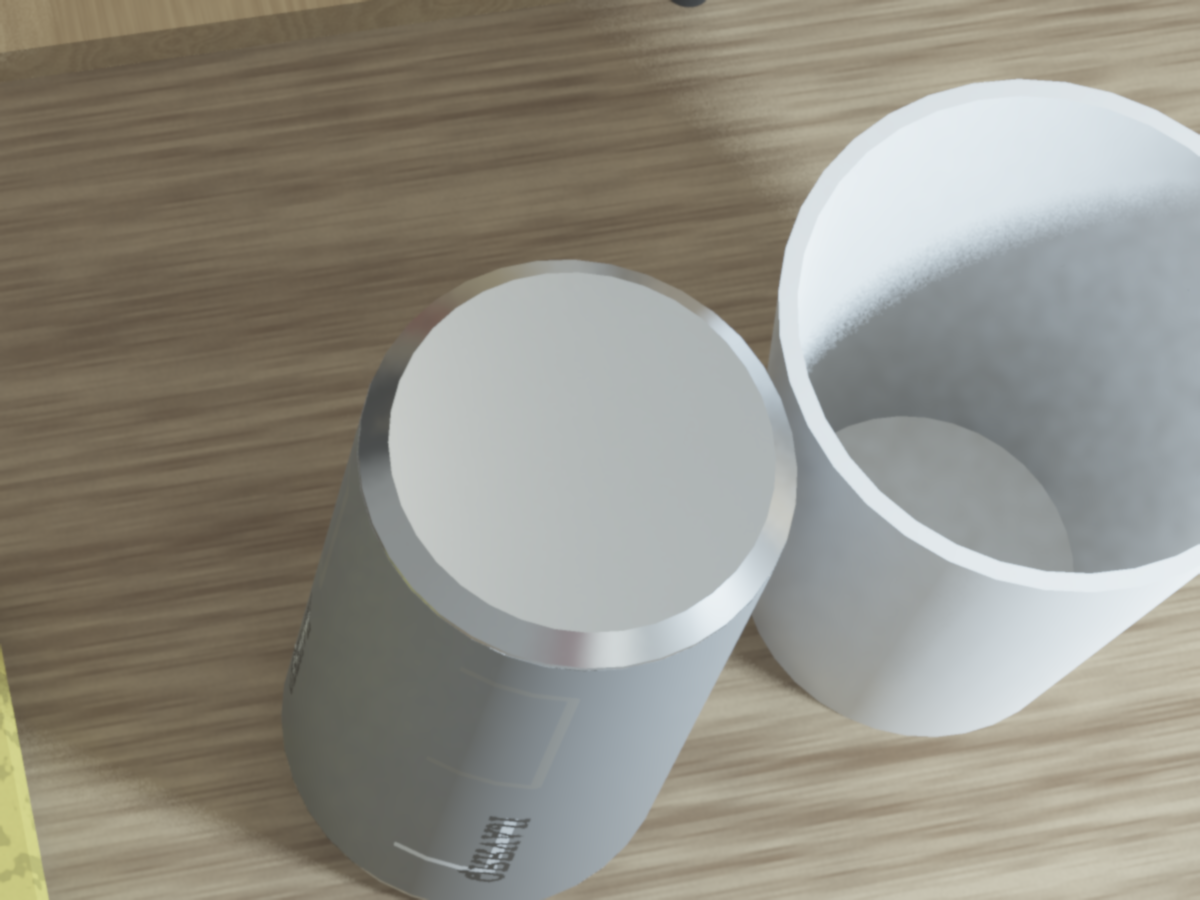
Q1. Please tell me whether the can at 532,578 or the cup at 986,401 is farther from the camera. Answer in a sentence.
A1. Seen from the camera, of the can at 532,578 and the cup at 986,401 the further one is the cup.

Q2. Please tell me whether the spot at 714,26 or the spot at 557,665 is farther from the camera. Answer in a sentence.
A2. Seen from the camera, of the spot at 714,26 and the spot at 557,665 the further one is the spot at 714,26.

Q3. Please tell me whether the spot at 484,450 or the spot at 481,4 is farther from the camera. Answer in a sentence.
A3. Seen from the camera, of the spot at 484,450 and the spot at 481,4 the further one is the spot at 481,4.

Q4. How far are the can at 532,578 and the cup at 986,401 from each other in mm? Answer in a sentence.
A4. The direct distance between the can at 532,578 and the cup at 986,401 works out to 167 millimetres.

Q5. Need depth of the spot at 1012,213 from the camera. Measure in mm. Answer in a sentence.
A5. The photo places the spot at 1012,213 at a depth of 804 millimetres.

